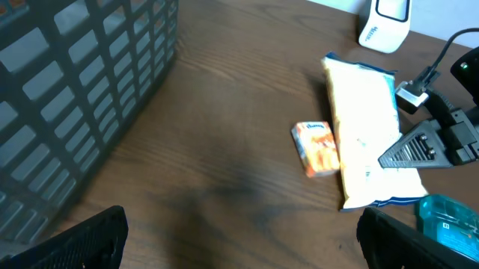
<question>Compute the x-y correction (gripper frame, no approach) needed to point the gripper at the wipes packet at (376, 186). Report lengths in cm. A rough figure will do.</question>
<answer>Move the gripper 18 cm right and 13 cm down.</answer>
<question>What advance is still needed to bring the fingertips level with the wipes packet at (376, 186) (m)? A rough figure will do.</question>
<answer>0.18 m along the approach axis.</answer>
